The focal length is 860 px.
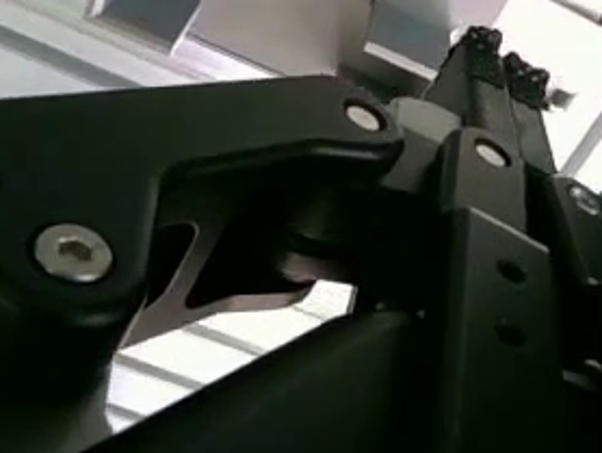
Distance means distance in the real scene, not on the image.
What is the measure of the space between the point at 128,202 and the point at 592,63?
29.4cm

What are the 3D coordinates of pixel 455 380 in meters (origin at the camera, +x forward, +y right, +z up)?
(0.075, 0.013, -0.013)

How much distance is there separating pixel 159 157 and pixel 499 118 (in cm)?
7.0

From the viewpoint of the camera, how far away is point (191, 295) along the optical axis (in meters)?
0.106

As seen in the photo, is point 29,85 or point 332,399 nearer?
point 332,399

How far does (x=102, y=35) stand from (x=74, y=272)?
30.5cm

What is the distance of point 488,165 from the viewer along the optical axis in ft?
0.379

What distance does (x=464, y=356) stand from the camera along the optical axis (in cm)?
7.7

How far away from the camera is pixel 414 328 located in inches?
3.51

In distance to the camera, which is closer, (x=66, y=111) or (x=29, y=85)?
(x=66, y=111)

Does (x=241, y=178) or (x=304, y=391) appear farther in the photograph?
(x=241, y=178)

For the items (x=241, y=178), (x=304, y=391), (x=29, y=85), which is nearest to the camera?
(x=304, y=391)

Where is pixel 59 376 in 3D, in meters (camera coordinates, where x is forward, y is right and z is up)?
(0.076, -0.020, -0.012)

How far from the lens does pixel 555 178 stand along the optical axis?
123 mm

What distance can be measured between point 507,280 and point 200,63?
29.1 cm

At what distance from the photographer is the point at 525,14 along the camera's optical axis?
0.329 metres

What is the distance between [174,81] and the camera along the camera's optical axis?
37.2 cm

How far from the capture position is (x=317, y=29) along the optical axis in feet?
1.114

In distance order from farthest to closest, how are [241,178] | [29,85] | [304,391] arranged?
1. [29,85]
2. [241,178]
3. [304,391]

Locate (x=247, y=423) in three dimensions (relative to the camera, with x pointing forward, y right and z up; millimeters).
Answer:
(72, -4, -16)

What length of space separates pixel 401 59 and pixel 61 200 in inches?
9.16

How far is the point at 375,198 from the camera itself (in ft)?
0.361

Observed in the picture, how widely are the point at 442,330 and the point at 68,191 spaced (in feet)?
0.122
